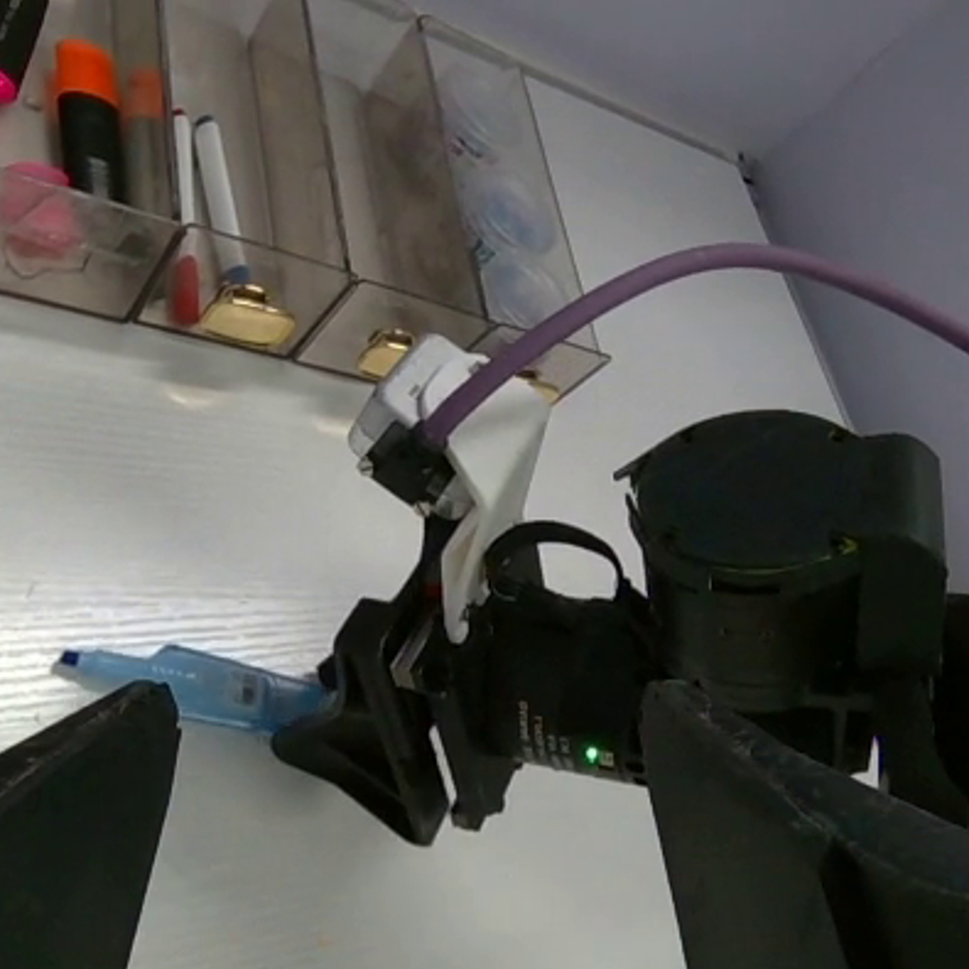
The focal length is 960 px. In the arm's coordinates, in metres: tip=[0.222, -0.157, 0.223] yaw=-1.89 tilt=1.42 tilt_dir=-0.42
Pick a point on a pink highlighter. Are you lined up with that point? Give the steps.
Pink highlighter: pixel (13, 38)
Spot straight below the gripper: (43, 918)
Gap right in the image ≈ -0.091 m
Gap up in the image ≈ 0.363 m
Image right, in the arm's axes = (cos(yaw), sin(yaw)) = (cos(-1.89), sin(-1.89)) = (-0.314, -0.949)
Image up, in the arm's axes = (-sin(yaw), cos(yaw)) = (0.949, -0.314)
Move = gap right * image right + gap up * image up = -0.091 * (-0.314, -0.949) + 0.363 * (0.949, -0.314) = (0.373, -0.028) m
Target = tip + move = (0.222, -0.157) + (0.373, -0.028) = (0.595, -0.185) m
Length of the move = sqrt(0.373^2 + (-0.028)^2) = 0.374 m
Lined up (within 0.02 m)? 0.374 >= 0.02, so no
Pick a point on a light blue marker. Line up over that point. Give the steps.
Light blue marker: pixel (217, 690)
Spot straight below the gripper: (43, 918)
Gap right in the image ≈ 0.045 m
Gap up in the image ≈ 0.087 m
Image right, in the arm's axes = (cos(yaw), sin(yaw)) = (cos(-1.89), sin(-1.89)) = (-0.314, -0.949)
Image up, in the arm's axes = (-sin(yaw), cos(yaw)) = (0.949, -0.314)
Move = gap right * image right + gap up * image up = 0.045 * (-0.314, -0.949) + 0.087 * (0.949, -0.314) = (0.068, -0.070) m
Target = tip + move = (0.222, -0.157) + (0.068, -0.070) = (0.290, -0.227) m
Length of the move = sqrt(0.068^2 + (-0.070)^2) = 0.098 m
Already lined up (within 0.02 m)? 0.098 >= 0.02, so no
